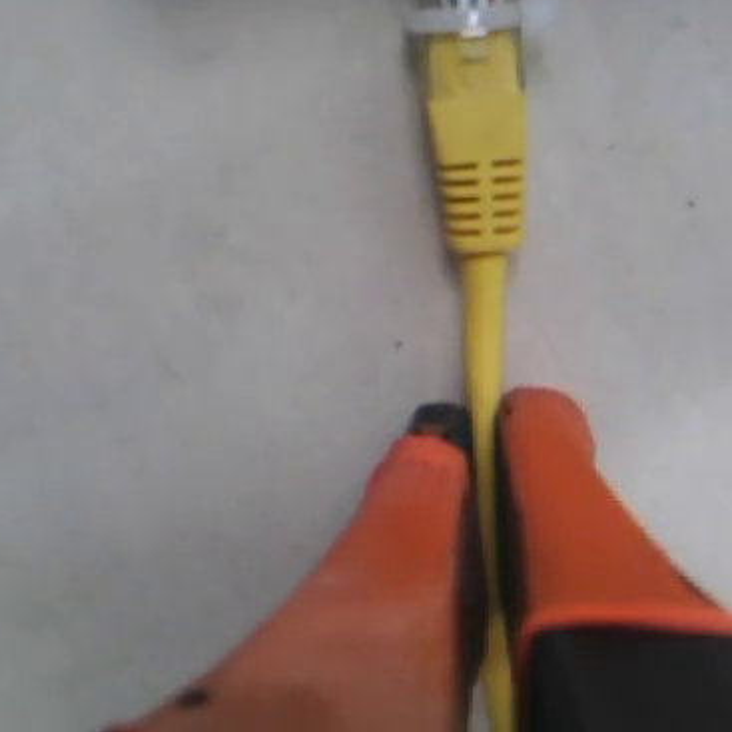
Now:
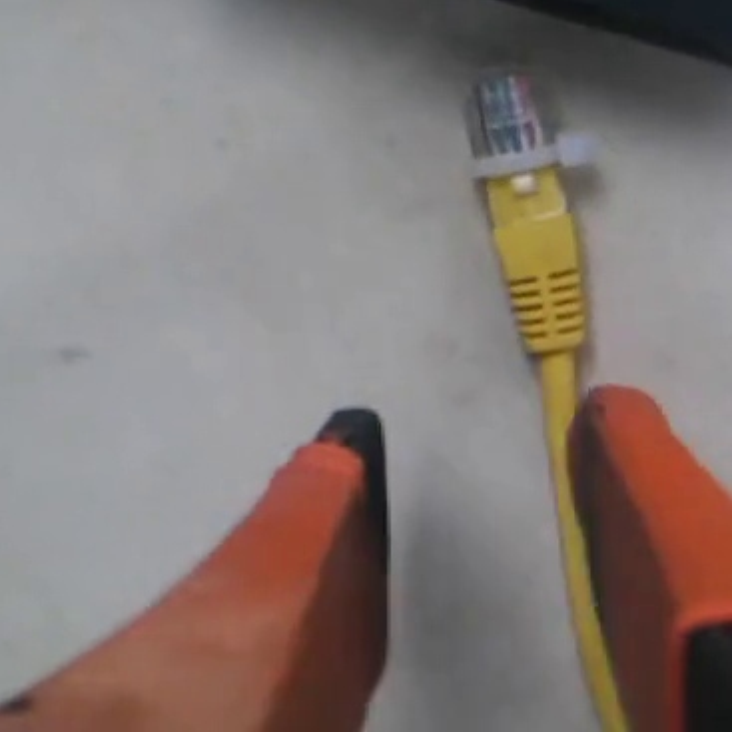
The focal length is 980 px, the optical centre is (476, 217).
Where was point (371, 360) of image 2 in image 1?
[98, 244]
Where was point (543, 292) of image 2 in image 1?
moved
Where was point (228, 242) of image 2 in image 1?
out of view
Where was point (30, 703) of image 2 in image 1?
on the gripper
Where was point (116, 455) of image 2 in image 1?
out of view
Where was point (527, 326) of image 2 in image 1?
moved
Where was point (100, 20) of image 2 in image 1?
out of view
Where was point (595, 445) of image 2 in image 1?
on the gripper
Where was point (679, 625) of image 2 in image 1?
on the gripper
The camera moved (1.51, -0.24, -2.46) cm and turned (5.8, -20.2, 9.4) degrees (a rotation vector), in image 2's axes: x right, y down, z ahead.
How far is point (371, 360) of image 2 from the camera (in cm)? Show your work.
Same point in image 1: (98, 244)
Lens distortion: small
Corrected for the turn = (98, 244) rotated by (-5.8, 20.2, -9.4) degrees = (474, 370)
Disparity in x = 474 - 371 = 103 px
Pixels from centre = 474 - 476 = -2 px
Depth = (focal length · move right - pixels from centre · move ahead) / disparity = (980 · 1.51 - (-2) · (-2.46)) / 103 = (1479.8 - 4.92) / 103 = 1474.88 / 103 = 14.3 cm
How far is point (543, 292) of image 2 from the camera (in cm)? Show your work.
Same point in image 1: it moved, so can't triangulate
Estimated depth ≈ 13.1 cm
